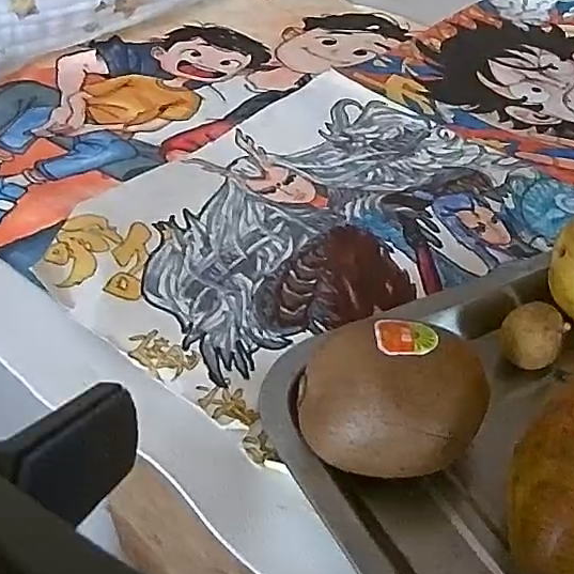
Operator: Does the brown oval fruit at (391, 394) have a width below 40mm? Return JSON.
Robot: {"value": false}
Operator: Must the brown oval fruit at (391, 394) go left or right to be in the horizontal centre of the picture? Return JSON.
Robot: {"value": "left"}
